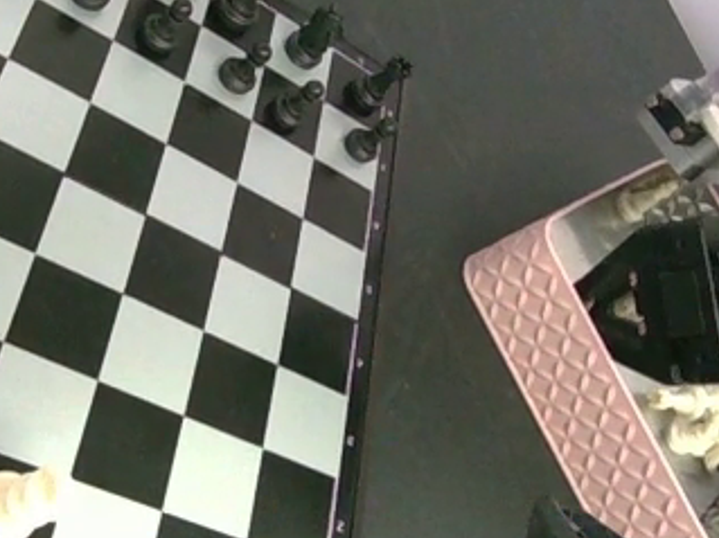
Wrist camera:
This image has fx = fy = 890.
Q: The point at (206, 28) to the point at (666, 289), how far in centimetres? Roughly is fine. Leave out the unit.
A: 21
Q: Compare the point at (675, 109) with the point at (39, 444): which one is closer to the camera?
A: point at (39, 444)
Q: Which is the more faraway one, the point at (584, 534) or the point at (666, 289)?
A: point at (666, 289)
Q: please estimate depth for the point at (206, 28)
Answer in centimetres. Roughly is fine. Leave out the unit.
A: 35
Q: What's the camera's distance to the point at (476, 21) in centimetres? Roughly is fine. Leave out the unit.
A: 52
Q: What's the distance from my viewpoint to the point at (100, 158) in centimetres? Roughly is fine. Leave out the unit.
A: 30
